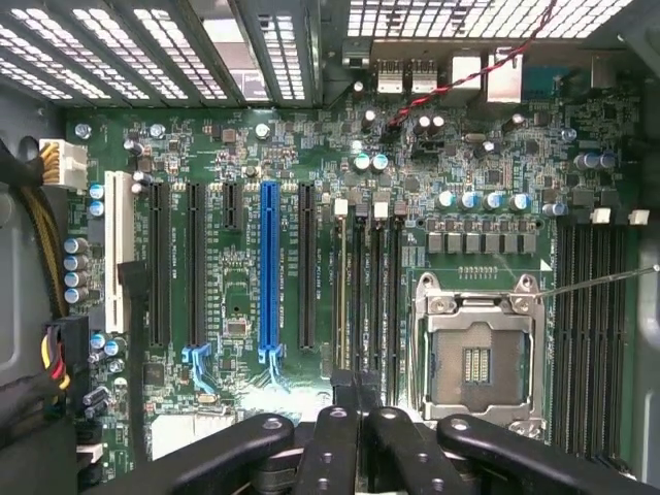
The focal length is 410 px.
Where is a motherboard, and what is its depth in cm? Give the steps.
Pixel: (310, 242)
Endpoints: (67, 295), (634, 264)
Size in the image = sqrt((634 - 67)^2 + (295 - 264)^2) = 568 px
Actual size ≈ 31.8 cm
Distance = focal length * actual size / size in the image = 410 * 31.8 / 568 = 23.0 cm
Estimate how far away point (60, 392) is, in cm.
18.3
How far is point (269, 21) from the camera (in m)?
0.137
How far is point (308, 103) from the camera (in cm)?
22.0
